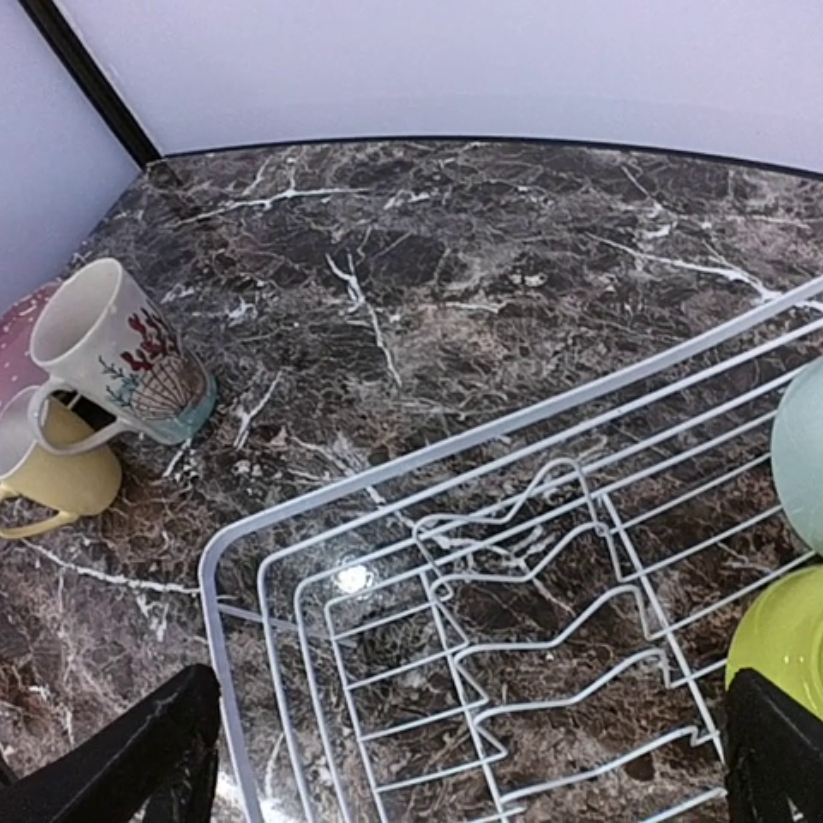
Input: Does the end effector need a leftward or rightward shift to align with the yellow mug at (x=79, y=484)? Format: JSON
Output: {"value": "left"}
